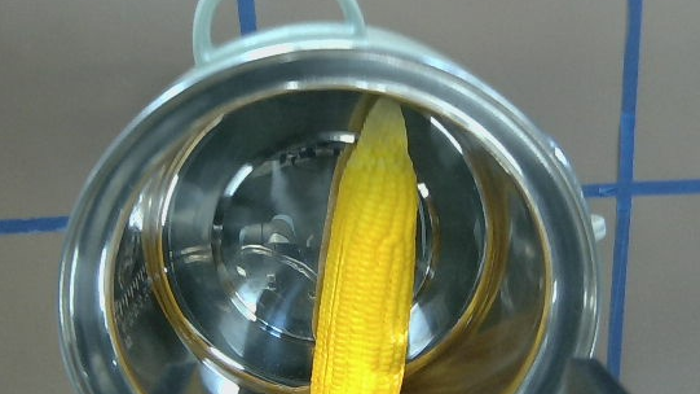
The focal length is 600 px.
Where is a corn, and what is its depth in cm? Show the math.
Position in the image: (366, 276)
Opposite edges: (322, 260), (414, 270)
Size in the image = √((414 − 322)² + (270 − 260)²) = 93 px
Actual size ≈ 4.8 cm
Depth = focal length × actual size / size in the image = 600 × 4.8 / 93 = 31.0 cm
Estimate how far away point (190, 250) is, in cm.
34.6
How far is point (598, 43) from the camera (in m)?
0.371
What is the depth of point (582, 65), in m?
0.374
